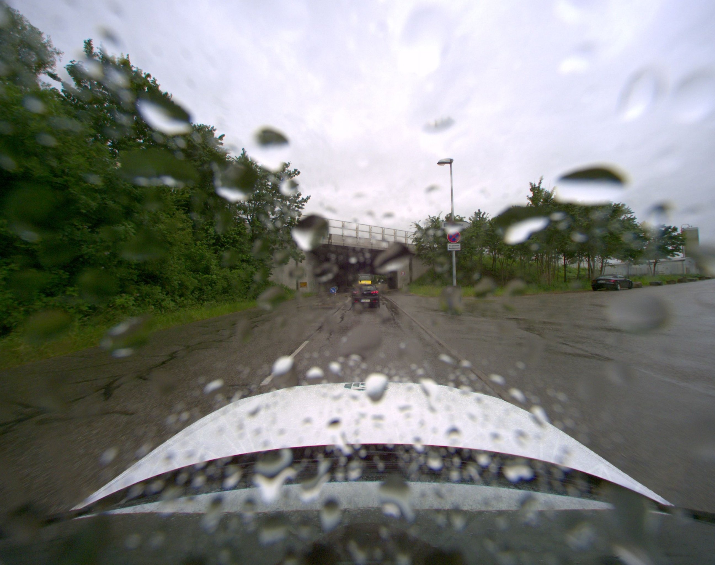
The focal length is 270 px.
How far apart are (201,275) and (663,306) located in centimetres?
2223

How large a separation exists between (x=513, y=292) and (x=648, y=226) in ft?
126

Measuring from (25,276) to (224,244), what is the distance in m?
11.8

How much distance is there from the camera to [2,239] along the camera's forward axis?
6.59 metres

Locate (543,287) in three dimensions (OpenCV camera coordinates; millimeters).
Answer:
(17401, 567, 25669)

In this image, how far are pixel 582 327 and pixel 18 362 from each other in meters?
13.7

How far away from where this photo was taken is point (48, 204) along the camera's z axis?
7652 mm

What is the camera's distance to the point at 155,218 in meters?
11.2

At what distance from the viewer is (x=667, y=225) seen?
39.6 meters

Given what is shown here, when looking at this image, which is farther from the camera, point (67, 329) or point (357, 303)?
point (357, 303)

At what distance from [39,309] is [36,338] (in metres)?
1.48

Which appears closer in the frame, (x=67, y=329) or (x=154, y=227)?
(x=67, y=329)

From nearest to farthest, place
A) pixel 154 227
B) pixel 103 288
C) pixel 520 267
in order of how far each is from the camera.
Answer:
pixel 103 288 → pixel 154 227 → pixel 520 267

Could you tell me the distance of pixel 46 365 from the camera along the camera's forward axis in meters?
5.67

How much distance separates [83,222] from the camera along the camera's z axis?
8779 mm

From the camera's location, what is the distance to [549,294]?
68.1 feet

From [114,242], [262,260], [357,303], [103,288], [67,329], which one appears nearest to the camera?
[67,329]

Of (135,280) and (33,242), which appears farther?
(135,280)

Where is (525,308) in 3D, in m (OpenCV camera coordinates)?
(7.83, 1.32, 12.87)

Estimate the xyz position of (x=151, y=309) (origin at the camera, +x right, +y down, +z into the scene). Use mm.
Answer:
(-8009, 1077, 10172)

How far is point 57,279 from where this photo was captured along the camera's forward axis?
293 inches

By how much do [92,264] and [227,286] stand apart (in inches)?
343

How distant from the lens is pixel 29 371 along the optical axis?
5.30 meters
